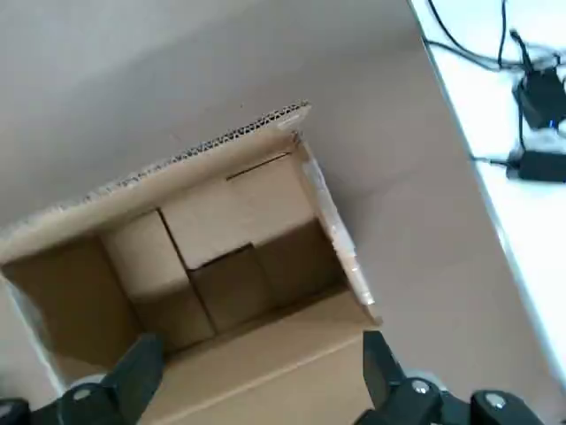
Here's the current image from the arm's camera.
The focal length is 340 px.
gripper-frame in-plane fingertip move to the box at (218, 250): left: 3.8 inches and down: 1.8 inches
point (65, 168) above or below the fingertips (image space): above
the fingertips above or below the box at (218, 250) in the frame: below
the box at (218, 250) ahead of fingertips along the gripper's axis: 15.0 inches
